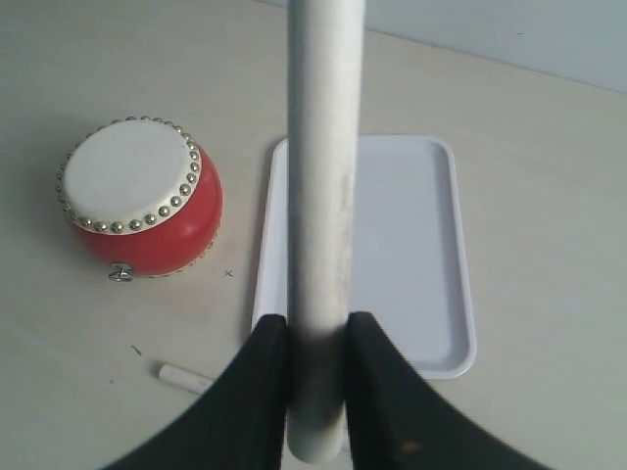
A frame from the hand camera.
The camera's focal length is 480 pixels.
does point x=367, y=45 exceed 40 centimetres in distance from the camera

Yes

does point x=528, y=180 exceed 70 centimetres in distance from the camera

No

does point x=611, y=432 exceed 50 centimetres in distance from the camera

No

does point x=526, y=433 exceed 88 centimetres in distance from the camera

No

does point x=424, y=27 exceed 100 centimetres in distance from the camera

No

